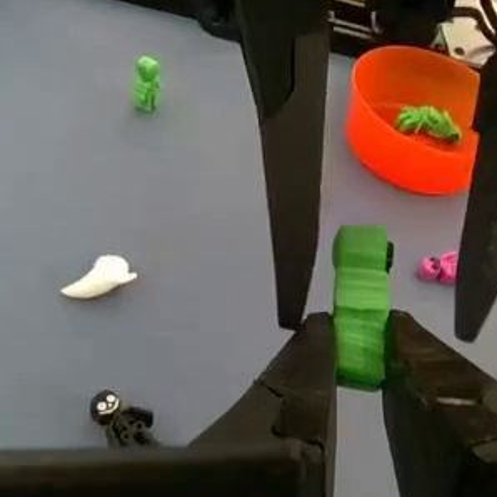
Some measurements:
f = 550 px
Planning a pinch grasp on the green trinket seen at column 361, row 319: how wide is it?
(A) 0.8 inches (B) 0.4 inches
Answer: (B)
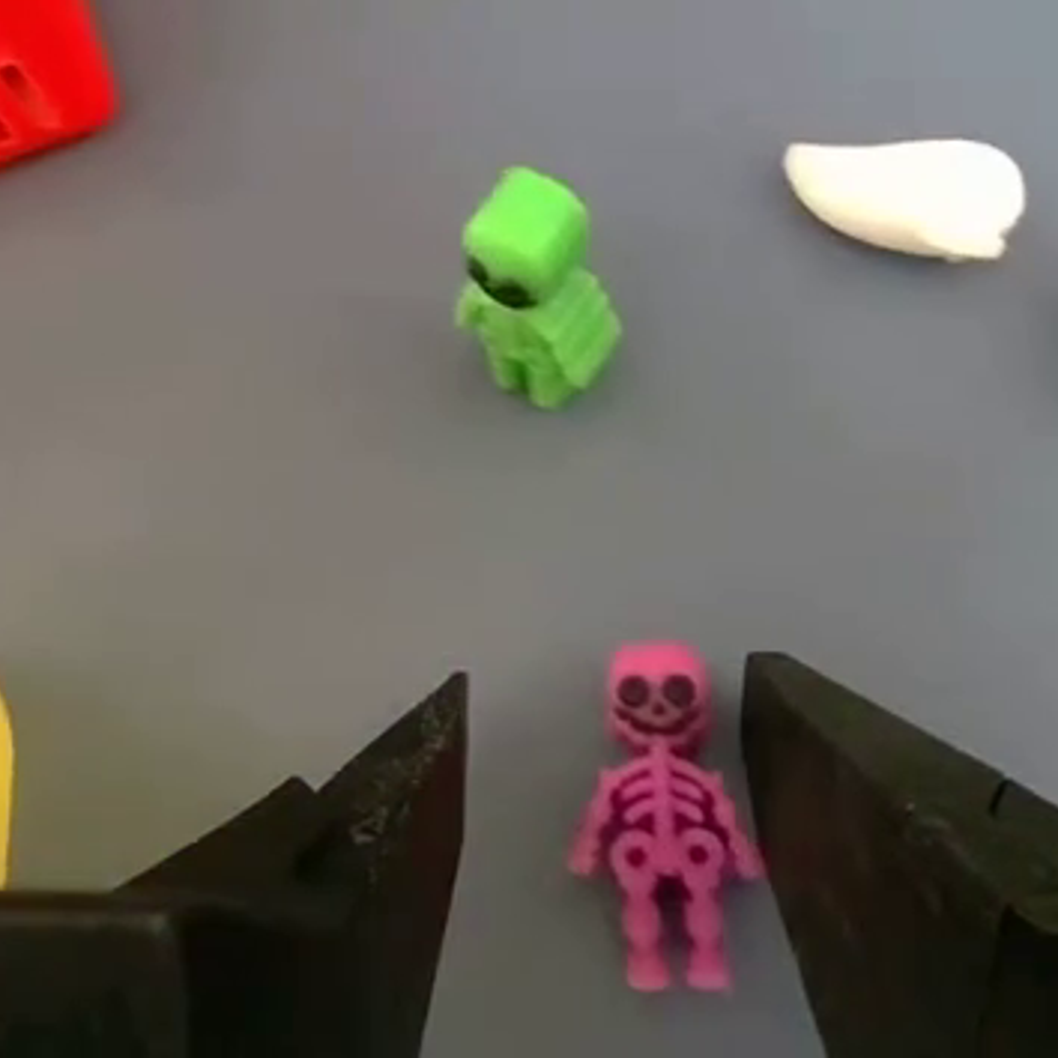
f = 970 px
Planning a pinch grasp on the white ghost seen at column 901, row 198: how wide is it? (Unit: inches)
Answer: 0.6 inches
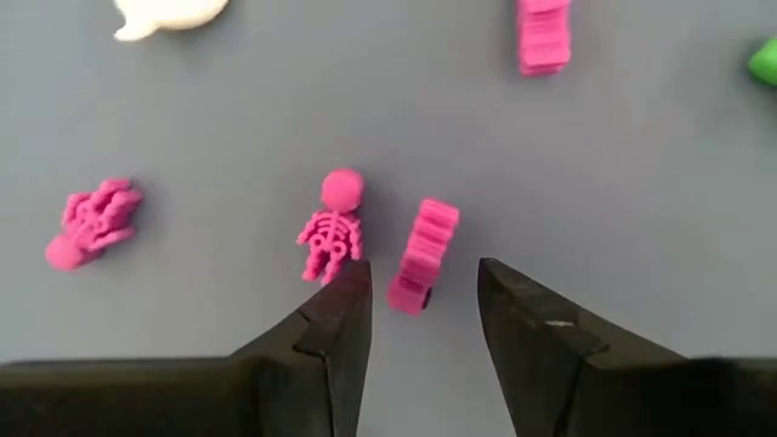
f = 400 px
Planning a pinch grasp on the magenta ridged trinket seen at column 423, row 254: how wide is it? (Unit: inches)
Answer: 0.4 inches
